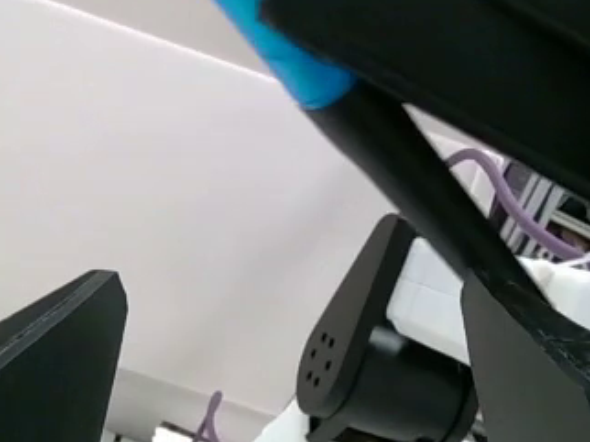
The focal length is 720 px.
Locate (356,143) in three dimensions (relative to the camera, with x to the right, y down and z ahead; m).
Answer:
(0.012, -0.015, 0.137)

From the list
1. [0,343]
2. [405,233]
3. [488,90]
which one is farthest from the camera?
[405,233]

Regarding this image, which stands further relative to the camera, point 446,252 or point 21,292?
point 21,292

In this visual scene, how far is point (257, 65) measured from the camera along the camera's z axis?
0.922 metres

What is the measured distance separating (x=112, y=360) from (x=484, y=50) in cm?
9.2

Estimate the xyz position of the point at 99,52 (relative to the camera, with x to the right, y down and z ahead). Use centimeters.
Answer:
(-24.0, -20.8, 88.4)

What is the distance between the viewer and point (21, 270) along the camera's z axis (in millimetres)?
882

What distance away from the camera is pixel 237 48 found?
92.5 cm

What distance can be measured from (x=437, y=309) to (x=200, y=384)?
24.76 inches

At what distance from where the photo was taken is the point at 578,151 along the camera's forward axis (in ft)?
0.414

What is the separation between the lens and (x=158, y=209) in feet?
2.963

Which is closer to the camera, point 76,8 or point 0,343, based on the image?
point 0,343

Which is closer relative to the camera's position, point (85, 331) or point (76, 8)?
point (85, 331)

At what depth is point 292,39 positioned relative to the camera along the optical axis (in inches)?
4.78

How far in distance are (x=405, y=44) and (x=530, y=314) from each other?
4.9 cm

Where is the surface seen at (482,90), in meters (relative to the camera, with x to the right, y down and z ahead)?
(0.033, -0.023, 0.124)

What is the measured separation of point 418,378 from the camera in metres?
0.396

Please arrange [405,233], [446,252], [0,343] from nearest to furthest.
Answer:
[0,343] → [446,252] → [405,233]

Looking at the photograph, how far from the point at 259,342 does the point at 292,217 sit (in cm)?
16.7

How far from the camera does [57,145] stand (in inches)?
34.62

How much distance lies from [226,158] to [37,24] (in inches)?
10.96

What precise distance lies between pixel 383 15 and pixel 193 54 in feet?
2.668

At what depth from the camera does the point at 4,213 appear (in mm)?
875
